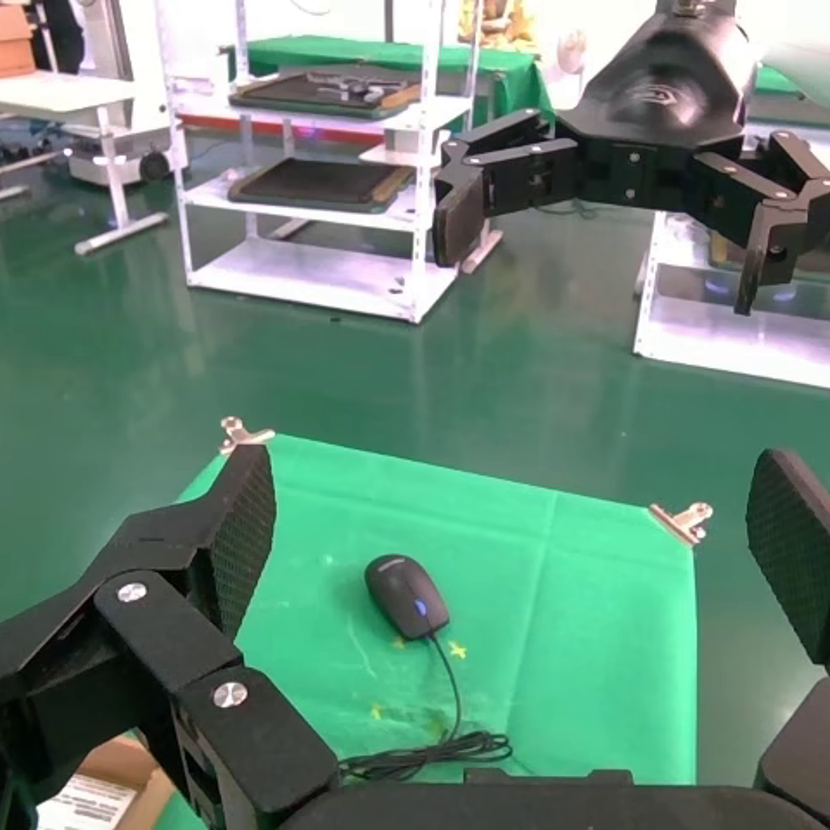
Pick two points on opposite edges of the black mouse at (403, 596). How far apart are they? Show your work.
Actual size ≈ 5.2 cm
Endpoints: (383, 610), (429, 580)
Apparent size = √((429 − 383)² + (610 − 580)²) = 55 px
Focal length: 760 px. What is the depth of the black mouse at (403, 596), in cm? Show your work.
Distance = focal length × actual size / apparent size = 760 × 5.2 / 55 = 71.9 cm
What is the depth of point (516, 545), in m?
0.829
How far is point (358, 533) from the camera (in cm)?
83.4
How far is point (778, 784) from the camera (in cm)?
7.4
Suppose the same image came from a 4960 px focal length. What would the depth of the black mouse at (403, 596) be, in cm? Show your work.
Distance = focal length × actual size / apparent size = 4960 × 5.2 / 55 = 468.9 cm
